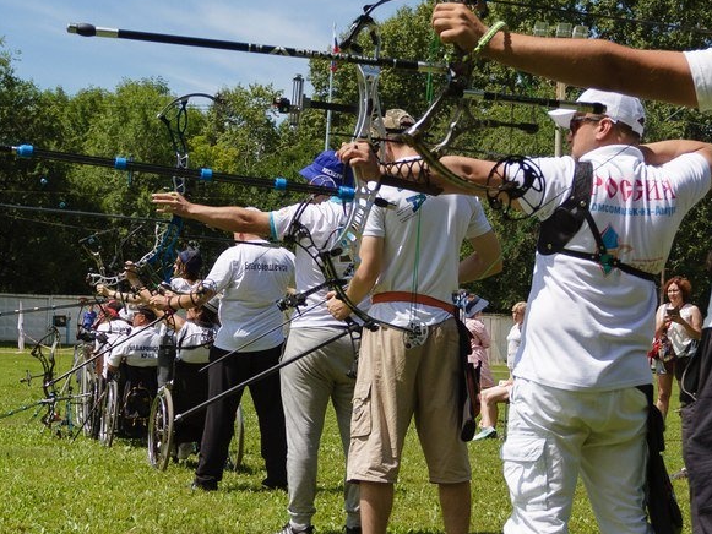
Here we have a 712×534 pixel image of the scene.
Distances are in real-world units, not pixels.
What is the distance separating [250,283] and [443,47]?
475cm

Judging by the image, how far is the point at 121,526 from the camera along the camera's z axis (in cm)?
670

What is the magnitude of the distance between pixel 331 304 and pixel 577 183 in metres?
2.39

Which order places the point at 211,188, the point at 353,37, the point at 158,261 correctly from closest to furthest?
1. the point at 353,37
2. the point at 158,261
3. the point at 211,188

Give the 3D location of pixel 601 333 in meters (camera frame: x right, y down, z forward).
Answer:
(0.80, 0.22, 3.90)

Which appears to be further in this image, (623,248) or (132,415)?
(132,415)

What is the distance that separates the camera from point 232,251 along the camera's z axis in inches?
322

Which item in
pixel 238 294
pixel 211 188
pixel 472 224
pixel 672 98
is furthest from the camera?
pixel 211 188

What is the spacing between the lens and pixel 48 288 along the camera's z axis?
5678 cm

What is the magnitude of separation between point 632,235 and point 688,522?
463 cm

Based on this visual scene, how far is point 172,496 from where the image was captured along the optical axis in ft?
26.1

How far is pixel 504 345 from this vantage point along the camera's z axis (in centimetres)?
4828

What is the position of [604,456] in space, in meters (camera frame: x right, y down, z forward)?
(0.85, 0.65, 4.07)

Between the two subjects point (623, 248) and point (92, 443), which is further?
point (92, 443)

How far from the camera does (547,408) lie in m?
3.90

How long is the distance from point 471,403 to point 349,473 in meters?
0.64

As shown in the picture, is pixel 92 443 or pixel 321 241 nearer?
pixel 321 241

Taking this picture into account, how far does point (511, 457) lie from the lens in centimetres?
396

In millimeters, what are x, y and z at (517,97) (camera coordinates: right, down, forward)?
(484, -508, 3569)

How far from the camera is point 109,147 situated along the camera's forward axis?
57390 mm

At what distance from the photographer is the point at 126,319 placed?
11.7 m

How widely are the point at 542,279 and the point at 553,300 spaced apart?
0.12m

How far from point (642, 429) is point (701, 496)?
96 cm
